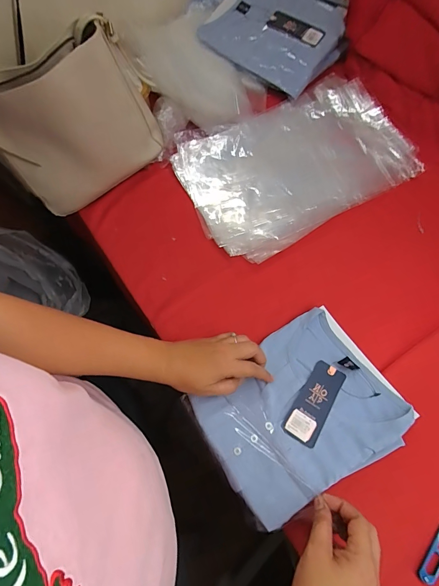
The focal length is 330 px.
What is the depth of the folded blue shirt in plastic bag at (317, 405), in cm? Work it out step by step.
Endpoints: (225, 475), (380, 372)
Actual span ≈ 26.7 cm
Apparent span = √((380 - 225)² + (475 - 372)²) = 186 px
Depth = focal length · actual span / apparent span = 330 · 26.7 / 186 = 47.4 cm
